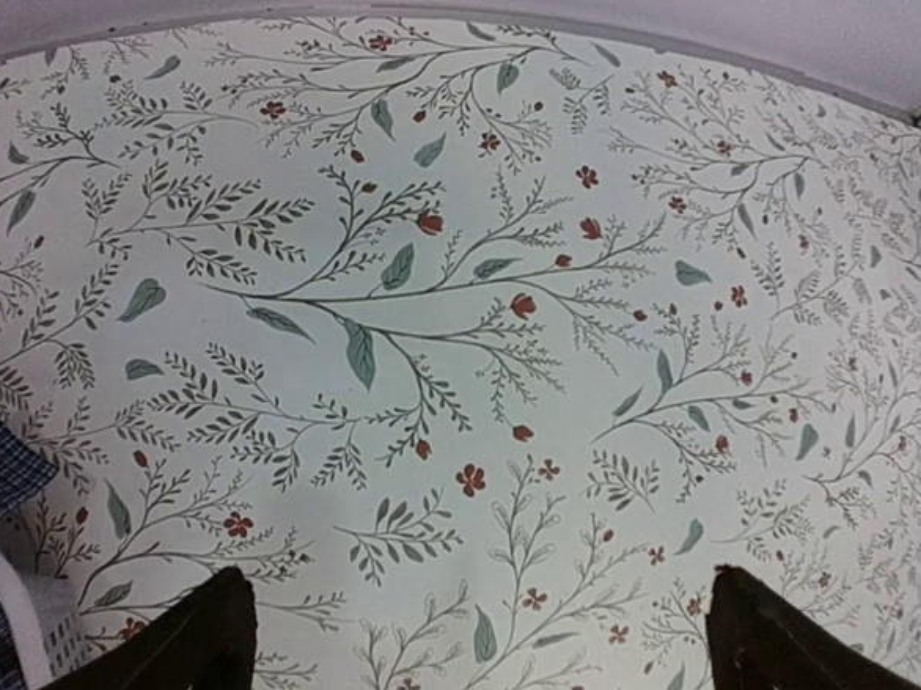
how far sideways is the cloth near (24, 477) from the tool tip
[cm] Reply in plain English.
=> The horizontal offset in the image from the tool tip to the cloth near (24, 477) is 19.5 centimetres left.
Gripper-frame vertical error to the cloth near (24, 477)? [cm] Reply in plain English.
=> The gripper's vertical error to the cloth near (24, 477), expressed in its own frame, is 4.0 centimetres down.
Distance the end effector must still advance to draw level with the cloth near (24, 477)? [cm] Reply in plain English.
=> Along the gripper's pointing direction, the cloth near (24, 477) lies ahead of the fingertips by 6.0 centimetres.
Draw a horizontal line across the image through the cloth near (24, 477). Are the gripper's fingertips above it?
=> No.
